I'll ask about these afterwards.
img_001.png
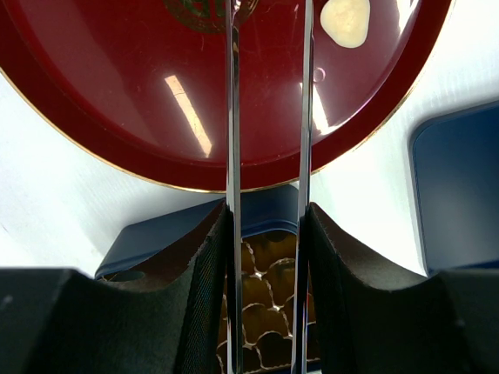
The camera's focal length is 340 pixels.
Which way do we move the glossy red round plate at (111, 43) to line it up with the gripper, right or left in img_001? right
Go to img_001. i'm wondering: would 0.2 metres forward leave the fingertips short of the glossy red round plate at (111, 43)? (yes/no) No
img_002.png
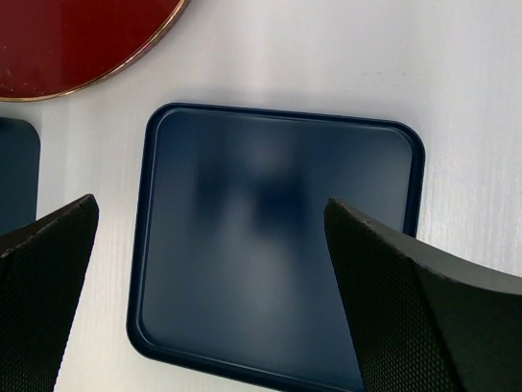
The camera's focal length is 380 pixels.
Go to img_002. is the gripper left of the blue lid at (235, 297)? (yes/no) Yes
